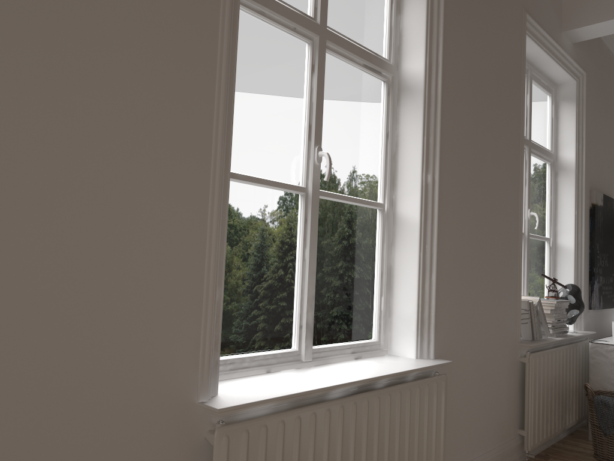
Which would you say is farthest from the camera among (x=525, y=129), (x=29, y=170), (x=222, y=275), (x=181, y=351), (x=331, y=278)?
(x=525, y=129)

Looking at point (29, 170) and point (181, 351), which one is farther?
point (181, 351)

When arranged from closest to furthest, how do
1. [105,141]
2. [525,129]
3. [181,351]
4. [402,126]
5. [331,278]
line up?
[105,141], [181,351], [331,278], [402,126], [525,129]

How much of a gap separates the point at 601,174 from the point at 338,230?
3.14 meters

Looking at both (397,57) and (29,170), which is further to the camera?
(397,57)

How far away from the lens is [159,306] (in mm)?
1329

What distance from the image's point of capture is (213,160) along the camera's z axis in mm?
1451

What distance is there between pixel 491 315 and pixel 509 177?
0.78 m

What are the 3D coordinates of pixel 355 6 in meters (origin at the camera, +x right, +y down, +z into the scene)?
(0.21, -0.96, 2.28)

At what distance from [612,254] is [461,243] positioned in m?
2.58

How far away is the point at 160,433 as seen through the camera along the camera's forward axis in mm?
1325

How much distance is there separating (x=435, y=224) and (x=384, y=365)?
66 centimetres

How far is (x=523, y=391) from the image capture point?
305cm

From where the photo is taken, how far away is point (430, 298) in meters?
2.31

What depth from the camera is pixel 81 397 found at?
1.18m

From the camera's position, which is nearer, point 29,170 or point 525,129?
point 29,170

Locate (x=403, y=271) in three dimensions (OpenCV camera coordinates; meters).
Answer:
(0.42, 0.18, 2.35)

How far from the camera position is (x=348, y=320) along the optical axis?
2.22 m

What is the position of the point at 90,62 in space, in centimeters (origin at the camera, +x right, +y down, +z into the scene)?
(-49, -38, 121)

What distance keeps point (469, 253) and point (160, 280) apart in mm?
1703

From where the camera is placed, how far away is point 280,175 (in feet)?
6.35

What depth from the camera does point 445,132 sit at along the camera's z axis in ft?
7.92

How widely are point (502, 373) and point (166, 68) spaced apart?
236cm
